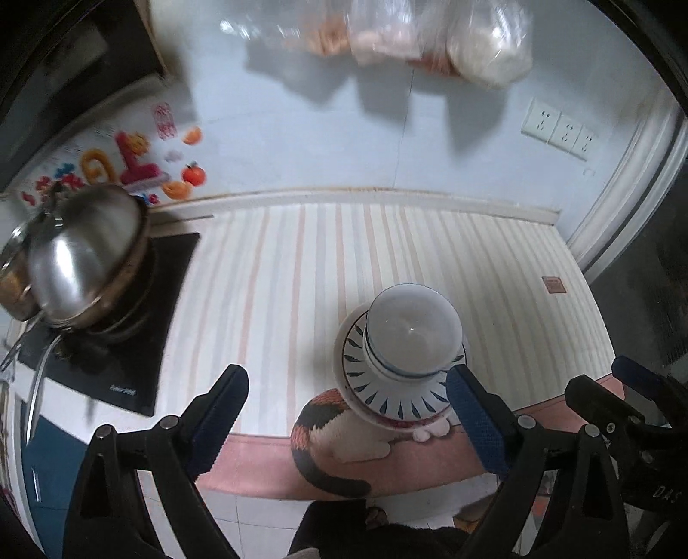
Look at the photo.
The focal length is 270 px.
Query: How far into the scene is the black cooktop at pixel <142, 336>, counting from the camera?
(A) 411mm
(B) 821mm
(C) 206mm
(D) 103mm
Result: A
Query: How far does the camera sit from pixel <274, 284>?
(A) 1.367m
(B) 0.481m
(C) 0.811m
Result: B
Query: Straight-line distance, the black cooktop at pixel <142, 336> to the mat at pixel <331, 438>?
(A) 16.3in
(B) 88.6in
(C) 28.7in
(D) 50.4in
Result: A
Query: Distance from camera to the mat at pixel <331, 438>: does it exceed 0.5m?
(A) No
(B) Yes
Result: A
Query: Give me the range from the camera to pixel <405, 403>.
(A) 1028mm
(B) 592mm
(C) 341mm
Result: C
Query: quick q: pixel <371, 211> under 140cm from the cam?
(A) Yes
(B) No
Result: A
